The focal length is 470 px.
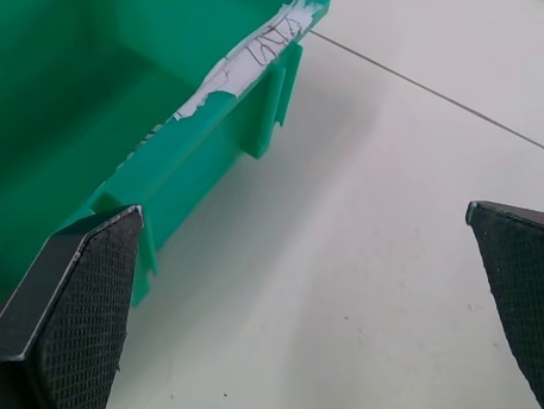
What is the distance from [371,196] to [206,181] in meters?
0.083

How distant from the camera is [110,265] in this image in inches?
3.12

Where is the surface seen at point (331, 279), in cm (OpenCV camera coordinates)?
(2.5, 3.2, 20.5)

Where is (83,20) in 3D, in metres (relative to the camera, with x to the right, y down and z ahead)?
(-0.097, -0.095, 0.231)

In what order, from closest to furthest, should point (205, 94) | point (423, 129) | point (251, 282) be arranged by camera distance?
point (205, 94)
point (251, 282)
point (423, 129)

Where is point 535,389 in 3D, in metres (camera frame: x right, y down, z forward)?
(0.044, 0.031, 0.083)

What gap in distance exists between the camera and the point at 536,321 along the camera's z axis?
0.082 meters

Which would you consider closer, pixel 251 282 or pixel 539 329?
pixel 539 329

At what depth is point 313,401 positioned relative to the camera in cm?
17.7

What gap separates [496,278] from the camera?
0.311 ft

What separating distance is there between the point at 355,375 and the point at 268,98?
0.116 metres

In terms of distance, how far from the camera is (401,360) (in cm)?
19.0

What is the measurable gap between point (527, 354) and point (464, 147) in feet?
0.657

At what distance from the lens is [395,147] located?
256mm

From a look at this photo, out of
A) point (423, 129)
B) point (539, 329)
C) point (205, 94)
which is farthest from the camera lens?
point (423, 129)

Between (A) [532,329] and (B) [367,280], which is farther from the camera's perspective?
(B) [367,280]

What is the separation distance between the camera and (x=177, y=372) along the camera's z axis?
0.173m

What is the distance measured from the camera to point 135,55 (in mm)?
256

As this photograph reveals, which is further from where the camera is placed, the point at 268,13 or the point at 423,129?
the point at 423,129

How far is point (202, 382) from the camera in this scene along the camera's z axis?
6.78 inches

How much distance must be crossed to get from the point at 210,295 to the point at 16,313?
134 millimetres

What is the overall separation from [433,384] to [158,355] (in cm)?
10.5

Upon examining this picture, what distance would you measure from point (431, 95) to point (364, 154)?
0.227ft
